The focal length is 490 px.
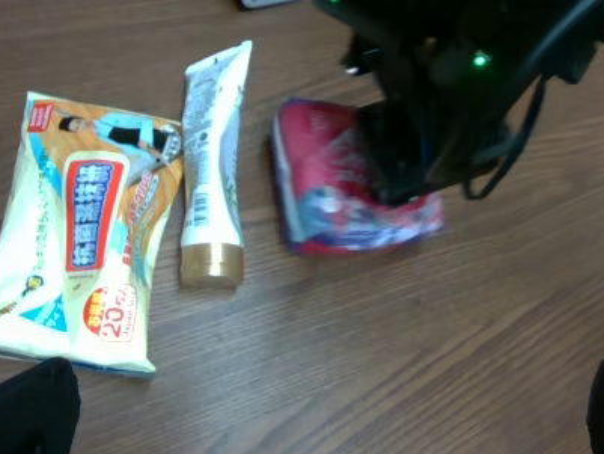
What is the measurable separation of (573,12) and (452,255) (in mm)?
303

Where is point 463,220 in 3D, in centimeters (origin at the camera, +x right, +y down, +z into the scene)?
(16.0, -0.6, 47.7)

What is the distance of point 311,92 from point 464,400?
12.57 inches

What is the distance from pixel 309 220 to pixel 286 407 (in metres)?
0.147

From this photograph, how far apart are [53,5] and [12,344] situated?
0.312 m

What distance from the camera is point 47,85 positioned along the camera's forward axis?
428mm

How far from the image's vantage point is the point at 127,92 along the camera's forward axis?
44.2cm

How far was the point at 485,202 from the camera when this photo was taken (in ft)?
1.608

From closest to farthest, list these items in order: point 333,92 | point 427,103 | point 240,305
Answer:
point 427,103, point 240,305, point 333,92

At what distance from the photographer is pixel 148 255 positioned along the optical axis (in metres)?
0.384

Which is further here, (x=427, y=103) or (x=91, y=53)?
(x=91, y=53)

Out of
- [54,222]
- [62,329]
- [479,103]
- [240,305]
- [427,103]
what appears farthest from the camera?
[240,305]

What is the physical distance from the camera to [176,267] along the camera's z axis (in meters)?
0.401

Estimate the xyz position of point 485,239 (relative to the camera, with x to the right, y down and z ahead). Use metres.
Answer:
(0.182, 0.012, 0.476)

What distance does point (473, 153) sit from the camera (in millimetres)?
297

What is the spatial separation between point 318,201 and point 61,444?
289mm

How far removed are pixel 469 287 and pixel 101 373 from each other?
320 millimetres

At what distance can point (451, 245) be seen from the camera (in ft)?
1.525

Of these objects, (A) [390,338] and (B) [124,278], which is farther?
(A) [390,338]

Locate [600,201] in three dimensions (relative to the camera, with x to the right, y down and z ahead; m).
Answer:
(0.333, -0.028, 0.527)

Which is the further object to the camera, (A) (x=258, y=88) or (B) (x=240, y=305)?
(A) (x=258, y=88)

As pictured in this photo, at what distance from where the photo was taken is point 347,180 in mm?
375

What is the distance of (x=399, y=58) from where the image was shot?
270 millimetres
